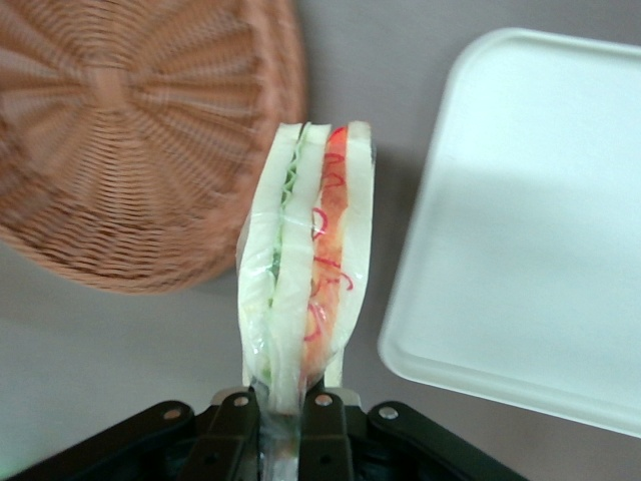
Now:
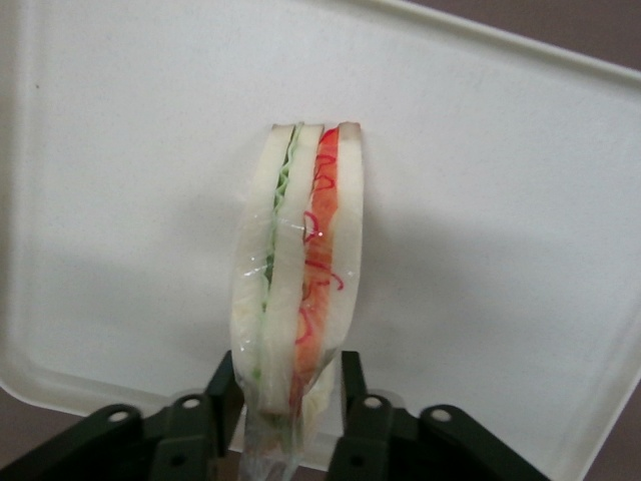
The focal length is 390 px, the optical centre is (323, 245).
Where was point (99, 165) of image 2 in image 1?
[486, 210]
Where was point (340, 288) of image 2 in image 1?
moved
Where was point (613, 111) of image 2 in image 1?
out of view
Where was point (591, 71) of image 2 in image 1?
out of view
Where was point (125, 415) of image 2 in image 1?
on the gripper
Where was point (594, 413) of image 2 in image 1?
out of view
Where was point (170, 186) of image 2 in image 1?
[541, 223]
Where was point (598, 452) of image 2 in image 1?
out of view
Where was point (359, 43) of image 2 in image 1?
out of view
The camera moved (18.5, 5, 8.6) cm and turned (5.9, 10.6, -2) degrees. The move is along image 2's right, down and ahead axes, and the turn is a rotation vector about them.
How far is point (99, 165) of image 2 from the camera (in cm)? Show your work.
Match in image 1: (486, 210)
Lens distortion: small
With the camera's turn undone = (486, 210) rotated by (-5.9, -10.6, 2) degrees = (406, 255)
Shift in x = 406 − 99 = 307 px
Pixels from centre = 406 − 323 = 83 px
Depth = (focal length × move right − pixels from centre × move ahead) / shift = (390 × 18.5 − 83 × 8.6) / 307 = (7215 − 713.8) / 307 = 6501.2 / 307 = 21.2 cm
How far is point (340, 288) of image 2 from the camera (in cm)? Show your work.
Match in image 1: it moved, so can't triangulate
Estimated depth ≈ 13.7 cm
